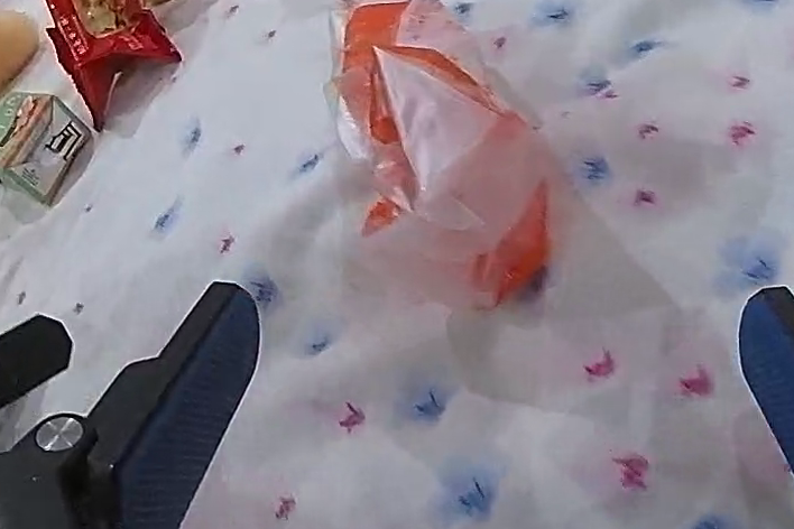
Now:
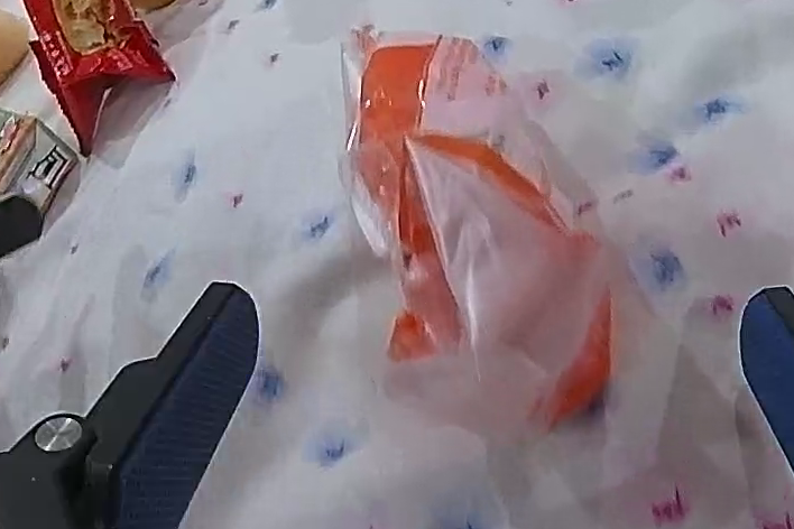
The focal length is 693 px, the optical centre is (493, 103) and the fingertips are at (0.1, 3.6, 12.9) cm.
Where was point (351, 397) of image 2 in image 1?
[334, 296]
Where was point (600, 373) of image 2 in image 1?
[540, 253]
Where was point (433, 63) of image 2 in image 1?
[404, 14]
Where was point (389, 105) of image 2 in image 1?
[367, 45]
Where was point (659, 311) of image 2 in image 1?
[591, 204]
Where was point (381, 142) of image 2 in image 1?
[359, 67]
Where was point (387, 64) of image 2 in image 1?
[367, 16]
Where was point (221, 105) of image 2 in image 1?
[223, 77]
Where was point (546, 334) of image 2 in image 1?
[481, 188]
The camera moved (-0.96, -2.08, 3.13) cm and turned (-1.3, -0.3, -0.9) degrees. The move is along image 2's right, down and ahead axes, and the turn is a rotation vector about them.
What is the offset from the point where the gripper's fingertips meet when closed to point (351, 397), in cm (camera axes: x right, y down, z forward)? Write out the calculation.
Match in image 1: (334, 296)
Lens distortion: too large to triangulate
Estimated depth: about 14.8 cm
Right of the camera: about -3.3 cm
Down from the camera: about 6.8 cm
From the fingertips = (right, down, depth) - fingertips = (-3.3, 6.8, 14.8) - (0.1, 3.6, 12.9) = (-3.4, 3.2, 1.9) cm
Between the fingers? no
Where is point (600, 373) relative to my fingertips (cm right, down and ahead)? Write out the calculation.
Match in image 1: (540, 253)
Lens distortion: too large to triangulate
Estimated depth: about 12.2 cm
Right of the camera: about 2.0 cm
Down from the camera: about 5.1 cm
From the fingertips = (right, down, depth) - fingertips = (2.0, 5.1, 12.2) - (0.1, 3.6, 12.9) = (1.9, 1.5, -0.7) cm
Between the fingers? maybe
